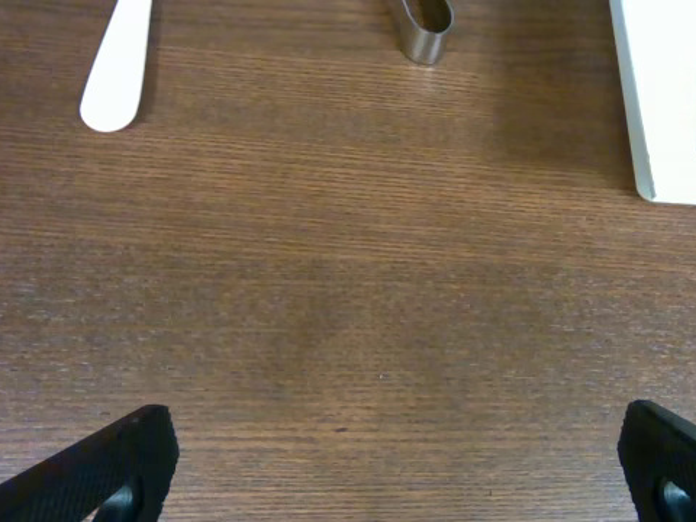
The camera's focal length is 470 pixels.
Horizontal alignment with the spoon requires moving which way, left or right?
Answer: left
how far do I still have to push forward to be even with the spoon
In millimeters, please.
Answer: around 134 mm
In the wrist-mounted camera's picture, how far above or below the tool's aim does the spoon appear, in millimeters?
Answer: up by 49 mm
